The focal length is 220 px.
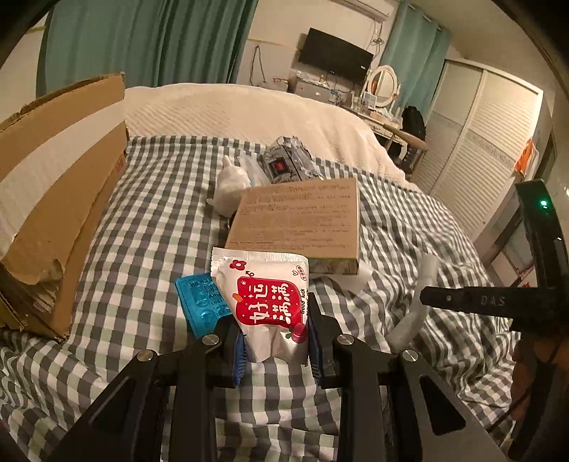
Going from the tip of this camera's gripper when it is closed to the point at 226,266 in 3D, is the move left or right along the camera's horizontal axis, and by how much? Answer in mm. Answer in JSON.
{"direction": "left", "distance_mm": 23}

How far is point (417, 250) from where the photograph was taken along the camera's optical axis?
11.10 inches

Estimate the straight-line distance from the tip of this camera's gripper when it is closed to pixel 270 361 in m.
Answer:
0.047

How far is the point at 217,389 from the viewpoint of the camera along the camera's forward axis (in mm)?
113

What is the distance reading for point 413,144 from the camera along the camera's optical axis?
1352mm

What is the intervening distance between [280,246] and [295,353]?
0.259ft

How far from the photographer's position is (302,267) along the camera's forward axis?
109mm

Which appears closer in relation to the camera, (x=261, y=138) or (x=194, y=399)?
(x=194, y=399)

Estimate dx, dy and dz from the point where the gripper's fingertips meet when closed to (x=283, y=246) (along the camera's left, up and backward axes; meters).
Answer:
(-0.005, 0.032, -0.020)

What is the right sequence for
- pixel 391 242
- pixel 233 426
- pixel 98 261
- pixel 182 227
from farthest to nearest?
pixel 391 242 → pixel 182 227 → pixel 98 261 → pixel 233 426

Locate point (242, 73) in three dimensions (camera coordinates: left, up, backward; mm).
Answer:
(333, 1650, -1643)

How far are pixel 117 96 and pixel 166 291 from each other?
23.0cm

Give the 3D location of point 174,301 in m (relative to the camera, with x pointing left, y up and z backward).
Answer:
(0.076, -0.044, -0.147)

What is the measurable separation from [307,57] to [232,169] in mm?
2188

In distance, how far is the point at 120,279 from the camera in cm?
14.0

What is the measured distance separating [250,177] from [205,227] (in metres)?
0.122

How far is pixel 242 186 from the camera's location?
21.7 centimetres

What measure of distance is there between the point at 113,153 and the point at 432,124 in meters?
2.876

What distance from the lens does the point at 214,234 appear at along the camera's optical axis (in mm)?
210

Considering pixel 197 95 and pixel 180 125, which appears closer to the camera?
pixel 180 125

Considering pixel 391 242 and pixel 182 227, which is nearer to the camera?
pixel 182 227

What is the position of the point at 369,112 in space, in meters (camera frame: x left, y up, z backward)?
(-0.928, 1.301, -1.767)

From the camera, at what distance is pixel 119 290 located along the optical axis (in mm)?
134

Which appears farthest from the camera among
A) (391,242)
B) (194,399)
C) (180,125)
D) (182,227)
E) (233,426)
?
(180,125)

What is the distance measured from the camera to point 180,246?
18.4 centimetres

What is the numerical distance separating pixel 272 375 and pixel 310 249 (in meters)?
0.089

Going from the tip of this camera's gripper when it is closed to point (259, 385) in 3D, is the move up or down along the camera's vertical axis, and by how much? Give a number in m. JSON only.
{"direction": "down", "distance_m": 0.058}
